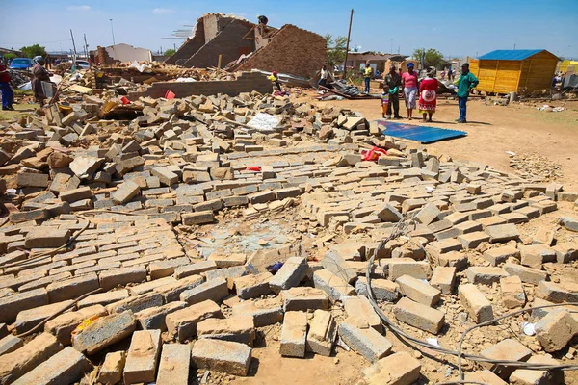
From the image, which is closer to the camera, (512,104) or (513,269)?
(513,269)

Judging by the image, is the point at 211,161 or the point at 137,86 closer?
the point at 211,161

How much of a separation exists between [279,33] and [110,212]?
19130 mm

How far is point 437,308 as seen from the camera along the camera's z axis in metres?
3.15

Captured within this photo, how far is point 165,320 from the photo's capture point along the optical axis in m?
2.91

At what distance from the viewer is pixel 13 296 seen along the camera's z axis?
316cm

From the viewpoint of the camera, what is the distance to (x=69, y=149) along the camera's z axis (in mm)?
7363

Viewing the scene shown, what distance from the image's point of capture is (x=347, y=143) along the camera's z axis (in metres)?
8.51

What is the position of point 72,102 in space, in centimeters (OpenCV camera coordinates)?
(-795, -331, 1396)

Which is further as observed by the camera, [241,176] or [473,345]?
[241,176]

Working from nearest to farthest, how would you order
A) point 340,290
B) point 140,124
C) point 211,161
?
1. point 340,290
2. point 211,161
3. point 140,124

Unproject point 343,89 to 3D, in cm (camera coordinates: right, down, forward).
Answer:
(262, -494, 1828)

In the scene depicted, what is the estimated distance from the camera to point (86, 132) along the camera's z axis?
8602 mm

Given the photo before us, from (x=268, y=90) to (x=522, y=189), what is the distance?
11293 millimetres

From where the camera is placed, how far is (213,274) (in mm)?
3510

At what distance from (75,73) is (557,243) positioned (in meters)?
25.1

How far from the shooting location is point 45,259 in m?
3.94

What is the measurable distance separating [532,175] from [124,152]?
7.50 metres

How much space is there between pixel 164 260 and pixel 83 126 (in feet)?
23.6

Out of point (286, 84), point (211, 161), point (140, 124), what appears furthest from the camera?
point (286, 84)

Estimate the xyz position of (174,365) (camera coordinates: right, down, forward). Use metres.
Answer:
(-0.73, 1.11, 2.44)

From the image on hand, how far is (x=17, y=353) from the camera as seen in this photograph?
252cm

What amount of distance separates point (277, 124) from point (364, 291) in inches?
287
